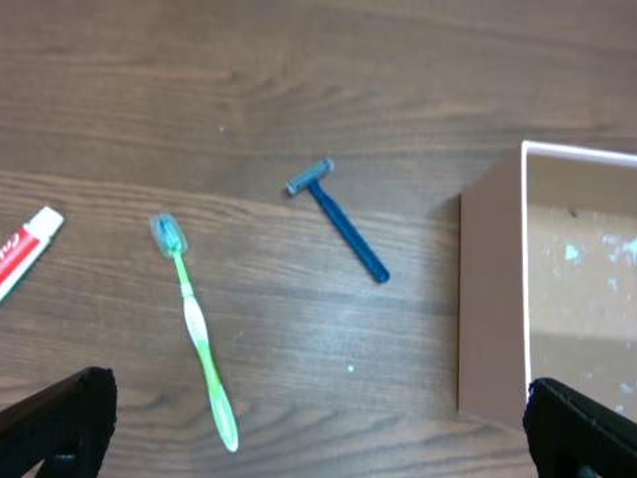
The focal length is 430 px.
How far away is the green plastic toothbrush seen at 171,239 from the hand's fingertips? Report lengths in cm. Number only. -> 26
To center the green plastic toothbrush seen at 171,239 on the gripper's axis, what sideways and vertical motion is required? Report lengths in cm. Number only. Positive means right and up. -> -11, -7
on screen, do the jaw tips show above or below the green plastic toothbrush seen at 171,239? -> below
